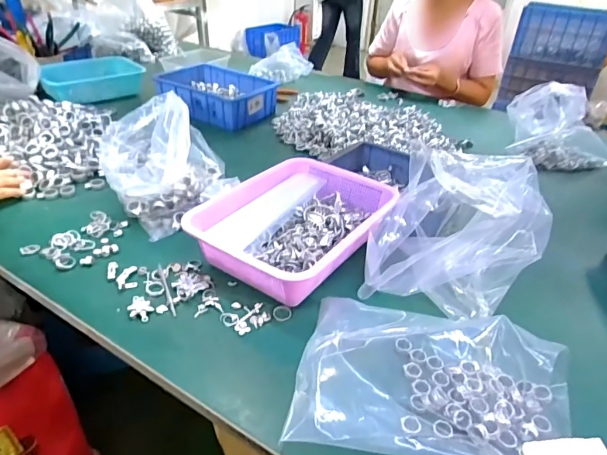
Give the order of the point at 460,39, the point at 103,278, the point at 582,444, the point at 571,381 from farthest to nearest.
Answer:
the point at 460,39 > the point at 103,278 > the point at 571,381 > the point at 582,444

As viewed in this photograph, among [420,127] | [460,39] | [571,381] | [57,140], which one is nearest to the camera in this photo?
[571,381]

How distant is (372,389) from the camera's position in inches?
17.87

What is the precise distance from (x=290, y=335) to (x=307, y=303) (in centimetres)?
5.6

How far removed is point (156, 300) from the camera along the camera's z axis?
23.08 inches

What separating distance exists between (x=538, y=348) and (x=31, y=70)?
1215 millimetres

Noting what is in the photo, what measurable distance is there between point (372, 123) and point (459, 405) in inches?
30.71

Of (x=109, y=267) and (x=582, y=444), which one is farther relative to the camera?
(x=109, y=267)

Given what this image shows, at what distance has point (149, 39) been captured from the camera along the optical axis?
5.154 ft

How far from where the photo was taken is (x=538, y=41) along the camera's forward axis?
2.31 metres

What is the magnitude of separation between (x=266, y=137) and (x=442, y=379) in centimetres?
73.4

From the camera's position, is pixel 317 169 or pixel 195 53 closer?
pixel 317 169

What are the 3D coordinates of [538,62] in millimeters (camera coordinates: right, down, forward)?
(1278, -897, 2380)

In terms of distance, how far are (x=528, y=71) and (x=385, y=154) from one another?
6.686 feet

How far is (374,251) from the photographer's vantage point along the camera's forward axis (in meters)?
0.63

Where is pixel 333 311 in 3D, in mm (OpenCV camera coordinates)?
(38, 105, 552)

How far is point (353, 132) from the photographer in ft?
3.41

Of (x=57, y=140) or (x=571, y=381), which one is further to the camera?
(x=57, y=140)

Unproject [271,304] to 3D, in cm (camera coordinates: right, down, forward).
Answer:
(-4.3, 10.4, 59.1)

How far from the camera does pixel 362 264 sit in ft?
2.07

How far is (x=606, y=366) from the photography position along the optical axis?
1.935 ft

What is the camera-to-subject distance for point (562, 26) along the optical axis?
2161mm

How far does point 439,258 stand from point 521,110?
603 mm
